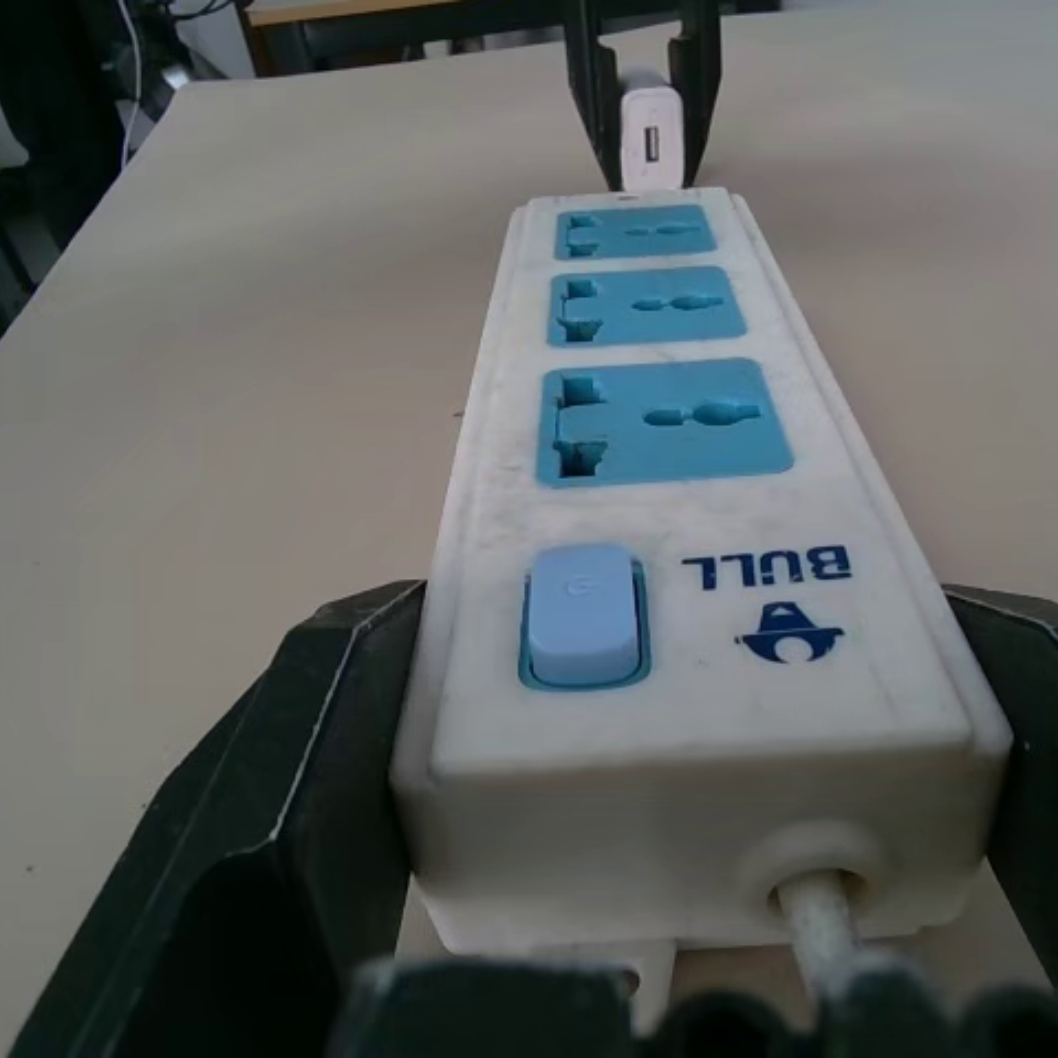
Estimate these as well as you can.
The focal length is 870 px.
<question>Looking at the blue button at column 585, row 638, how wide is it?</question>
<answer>10 millimeters</answer>
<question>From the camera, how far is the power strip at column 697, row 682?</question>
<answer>79 millimeters</answer>
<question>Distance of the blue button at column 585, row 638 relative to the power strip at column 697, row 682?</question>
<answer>11 millimeters</answer>
